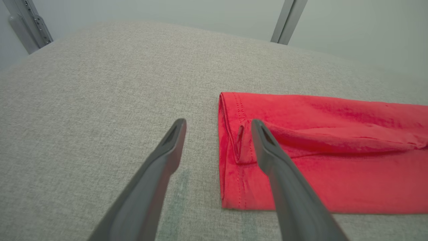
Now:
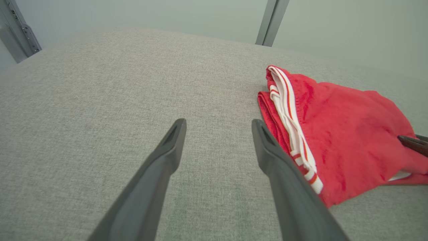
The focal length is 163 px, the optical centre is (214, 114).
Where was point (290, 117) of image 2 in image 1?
moved
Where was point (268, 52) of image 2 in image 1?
[288, 51]
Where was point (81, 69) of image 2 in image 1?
[90, 65]
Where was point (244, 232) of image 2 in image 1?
out of view
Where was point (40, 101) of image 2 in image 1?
[45, 100]
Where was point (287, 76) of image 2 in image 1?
moved
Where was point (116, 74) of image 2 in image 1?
[126, 72]
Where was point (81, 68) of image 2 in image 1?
[90, 65]
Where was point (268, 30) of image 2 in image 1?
[284, 27]
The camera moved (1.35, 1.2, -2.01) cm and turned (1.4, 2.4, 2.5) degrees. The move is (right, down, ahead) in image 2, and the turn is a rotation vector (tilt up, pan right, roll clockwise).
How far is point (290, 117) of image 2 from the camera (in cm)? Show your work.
Same point in image 1: it moved, so can't triangulate
Depth ≈ 17.8 cm
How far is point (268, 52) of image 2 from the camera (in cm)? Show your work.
Same point in image 1: (288, 51)
Lens distortion: small
Without the rotation = (288, 51) rotated by (-1.4, -2.4, -2.5) degrees = (277, 54)
Shift in x = 277 − 268 = 9 px, too small to triangulate
Depth ≈ 37.0 cm
